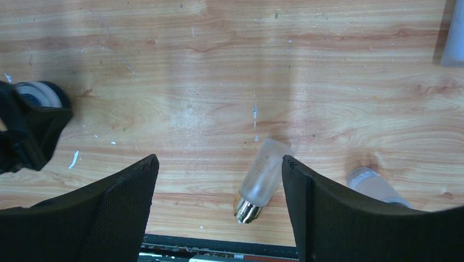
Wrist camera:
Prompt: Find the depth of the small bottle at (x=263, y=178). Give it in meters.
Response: 0.250

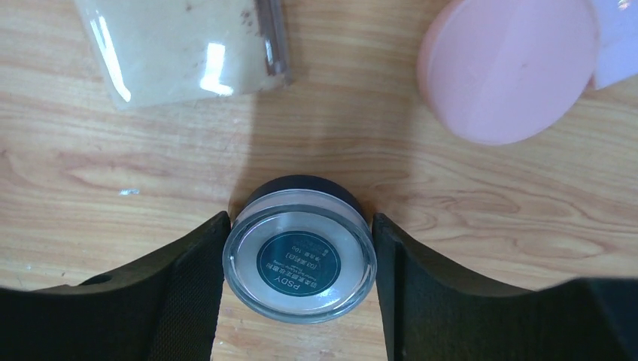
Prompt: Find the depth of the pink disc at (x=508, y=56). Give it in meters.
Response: 0.105

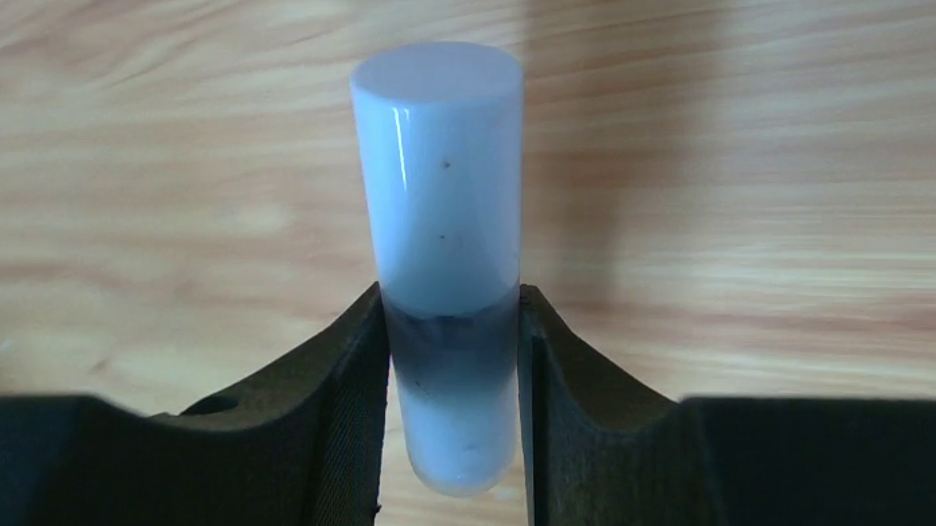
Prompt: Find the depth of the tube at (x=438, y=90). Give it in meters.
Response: 0.099

